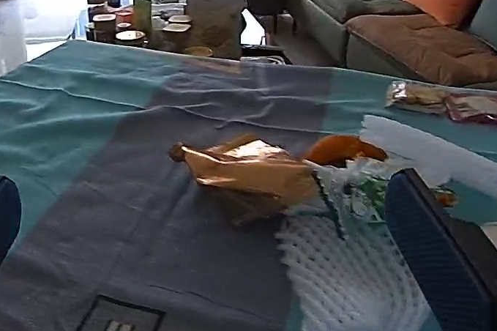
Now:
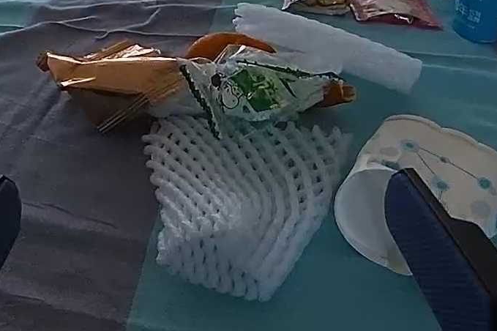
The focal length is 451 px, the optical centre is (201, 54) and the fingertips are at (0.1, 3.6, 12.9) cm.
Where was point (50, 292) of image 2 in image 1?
out of view
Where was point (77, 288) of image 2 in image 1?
out of view
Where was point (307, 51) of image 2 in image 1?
[418, 161]
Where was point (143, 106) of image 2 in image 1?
[279, 208]
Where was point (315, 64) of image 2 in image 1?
[427, 175]
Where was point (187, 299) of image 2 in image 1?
out of view
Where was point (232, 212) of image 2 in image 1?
[365, 309]
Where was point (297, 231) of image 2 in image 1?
[412, 323]
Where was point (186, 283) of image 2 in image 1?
out of view
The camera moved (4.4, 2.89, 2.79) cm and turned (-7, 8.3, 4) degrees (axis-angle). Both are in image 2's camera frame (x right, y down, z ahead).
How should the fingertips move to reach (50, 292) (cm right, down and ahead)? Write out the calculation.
Same point in image 1: out of view, so can't triangulate
Depth ≈ 15.8 cm
Right of the camera ≈ -6.2 cm
Down from the camera ≈ 9.7 cm
From the fingertips = (right, down, depth) − fingertips = (-6.2, 9.7, 15.8) − (0.1, 3.6, 12.9) = (-6.3, 6.1, 2.9) cm
Would the fingertips close on that exact spot? no
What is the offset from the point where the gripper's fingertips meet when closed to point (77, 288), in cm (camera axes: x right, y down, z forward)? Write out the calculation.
Same point in image 1: out of view, so can't triangulate
Depth ≈ 16.1 cm
Right of the camera ≈ -5.1 cm
Down from the camera ≈ 9.5 cm
From the fingertips = (right, down, depth) − fingertips = (-5.1, 9.5, 16.1) − (0.1, 3.6, 12.9) = (-5.2, 5.9, 3.2) cm
Would the fingertips close on that exact spot? no
